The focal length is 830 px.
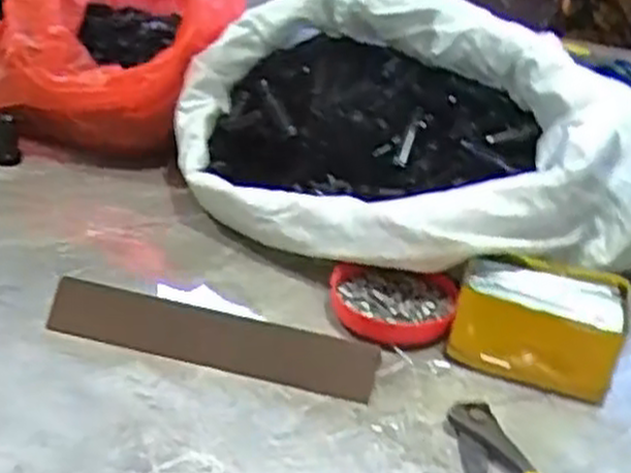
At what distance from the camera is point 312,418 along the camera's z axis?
0.497m

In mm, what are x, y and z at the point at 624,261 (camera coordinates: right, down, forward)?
(243, 20, 644)

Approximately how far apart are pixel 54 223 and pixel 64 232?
0.067 feet

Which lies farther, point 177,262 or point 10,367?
point 177,262

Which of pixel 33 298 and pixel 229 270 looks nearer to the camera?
pixel 33 298

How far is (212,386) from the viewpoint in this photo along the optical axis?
19.97 inches

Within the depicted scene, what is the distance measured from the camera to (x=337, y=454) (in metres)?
0.476

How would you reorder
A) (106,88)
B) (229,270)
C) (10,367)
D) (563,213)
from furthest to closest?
(106,88)
(229,270)
(563,213)
(10,367)

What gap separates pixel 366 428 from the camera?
0.495 metres

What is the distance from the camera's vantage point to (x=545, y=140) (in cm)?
61.8

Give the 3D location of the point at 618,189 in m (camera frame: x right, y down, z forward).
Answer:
(0.233, -0.036, 0.631)

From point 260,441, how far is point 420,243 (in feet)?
0.617

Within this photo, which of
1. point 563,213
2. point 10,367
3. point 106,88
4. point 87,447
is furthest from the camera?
point 106,88

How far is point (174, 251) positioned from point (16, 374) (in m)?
0.191

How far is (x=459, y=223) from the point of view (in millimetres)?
573

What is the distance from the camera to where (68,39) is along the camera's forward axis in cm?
76.4

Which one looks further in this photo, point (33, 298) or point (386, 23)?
point (386, 23)

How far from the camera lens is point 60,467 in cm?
44.3

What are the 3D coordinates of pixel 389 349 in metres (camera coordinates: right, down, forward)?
(0.051, 0.077, 0.562)

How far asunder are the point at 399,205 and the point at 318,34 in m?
0.283

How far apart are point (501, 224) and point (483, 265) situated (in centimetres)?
3.2

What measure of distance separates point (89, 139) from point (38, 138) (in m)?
0.056

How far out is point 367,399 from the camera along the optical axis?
518 mm
